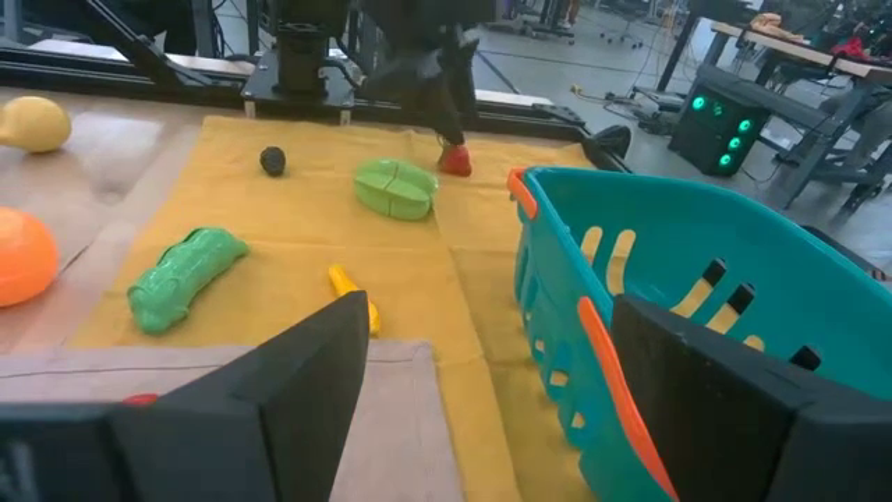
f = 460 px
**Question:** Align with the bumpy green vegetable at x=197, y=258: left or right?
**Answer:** Left.

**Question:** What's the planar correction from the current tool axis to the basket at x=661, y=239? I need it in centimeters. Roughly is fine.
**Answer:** Right: 15 cm and down: 5 cm.

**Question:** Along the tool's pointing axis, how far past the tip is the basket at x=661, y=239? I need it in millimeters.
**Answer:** 216 mm.

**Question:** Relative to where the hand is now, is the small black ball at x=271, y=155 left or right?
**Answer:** Left.

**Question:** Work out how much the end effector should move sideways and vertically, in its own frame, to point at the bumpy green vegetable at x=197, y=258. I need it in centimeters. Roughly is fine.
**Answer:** Left: 16 cm and down: 5 cm.

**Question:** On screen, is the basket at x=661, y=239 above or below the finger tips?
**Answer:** Above.

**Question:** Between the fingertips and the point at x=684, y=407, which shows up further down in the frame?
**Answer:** The point at x=684, y=407.

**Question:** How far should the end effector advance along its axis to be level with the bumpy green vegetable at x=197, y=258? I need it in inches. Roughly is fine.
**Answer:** 6 in.

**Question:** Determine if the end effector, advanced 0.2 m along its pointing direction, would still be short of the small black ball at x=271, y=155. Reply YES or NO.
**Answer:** YES.

